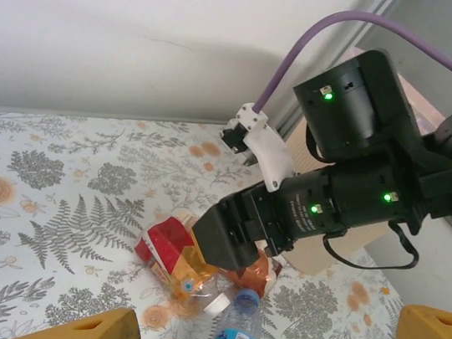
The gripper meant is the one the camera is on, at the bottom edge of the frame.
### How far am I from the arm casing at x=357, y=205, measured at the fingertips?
approx. 17.2 cm

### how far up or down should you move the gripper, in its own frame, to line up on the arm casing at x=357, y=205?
3.7 cm down

